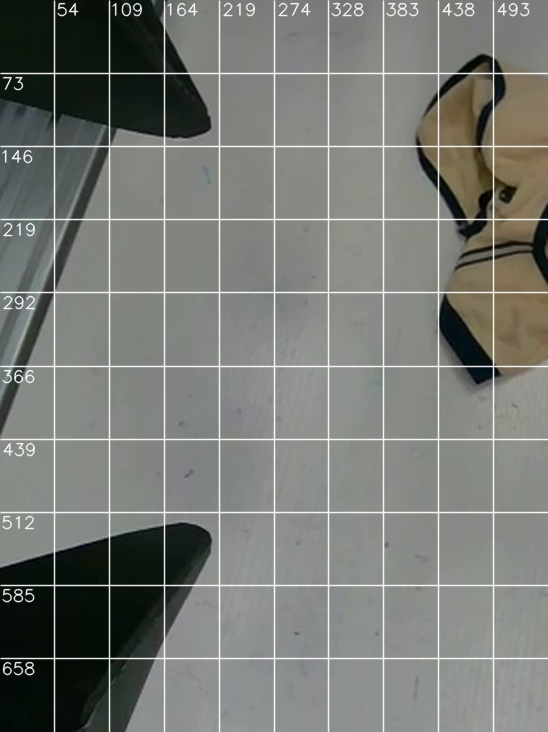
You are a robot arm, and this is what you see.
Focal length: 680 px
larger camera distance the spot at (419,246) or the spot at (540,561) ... The spot at (419,246).
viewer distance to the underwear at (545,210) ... 0.39 meters.
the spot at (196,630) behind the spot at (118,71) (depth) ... 0.26 meters.
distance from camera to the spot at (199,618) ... 0.38 meters.
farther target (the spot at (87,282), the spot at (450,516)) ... The spot at (87,282).
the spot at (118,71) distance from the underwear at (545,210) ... 0.33 meters.
